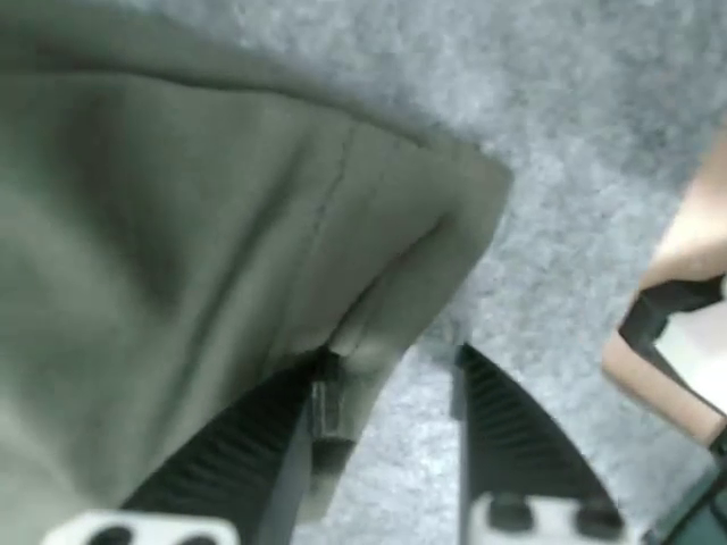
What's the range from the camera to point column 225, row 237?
I'd estimate 9.4 centimetres.

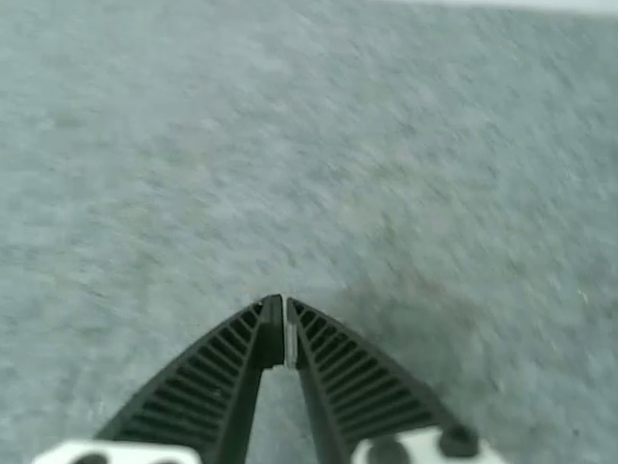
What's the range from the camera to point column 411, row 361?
I'd estimate 21.2 centimetres.

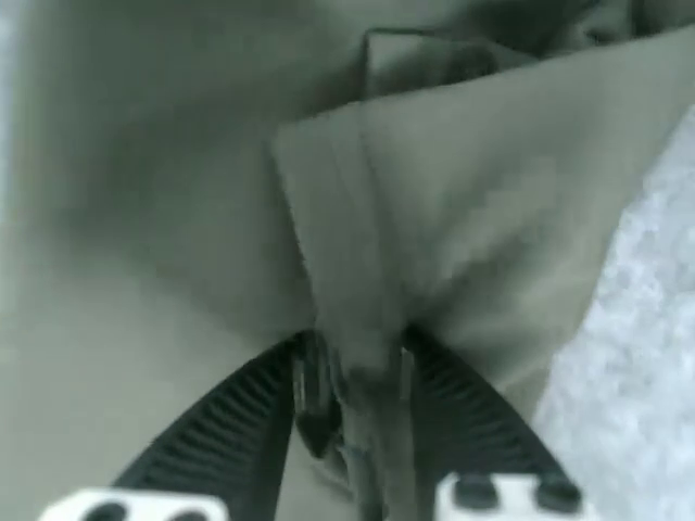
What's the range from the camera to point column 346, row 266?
I'd estimate 12.0 centimetres.

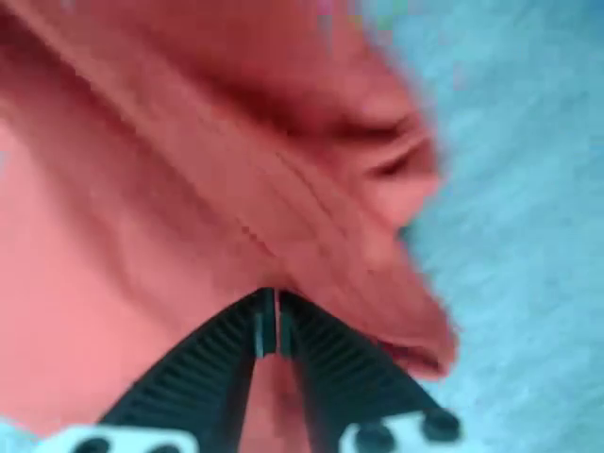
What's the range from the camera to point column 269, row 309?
I'd estimate 12.2 centimetres.

